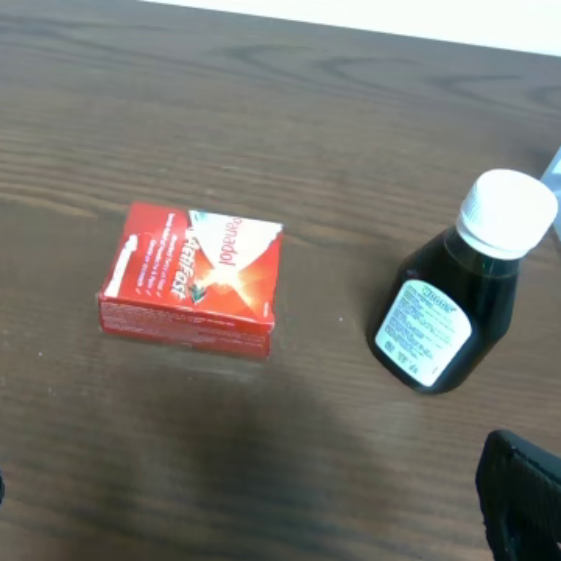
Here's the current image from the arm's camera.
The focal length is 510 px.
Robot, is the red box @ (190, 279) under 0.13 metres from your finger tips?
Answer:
No.
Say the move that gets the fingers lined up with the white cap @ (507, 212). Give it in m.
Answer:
Move 0.10 metres right and 0.01 metres up.
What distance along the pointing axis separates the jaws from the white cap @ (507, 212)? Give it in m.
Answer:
0.10 metres along the approach axis.
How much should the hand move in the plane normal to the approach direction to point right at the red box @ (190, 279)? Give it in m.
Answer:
You'd move 0.02 metres left and 0.04 metres down.
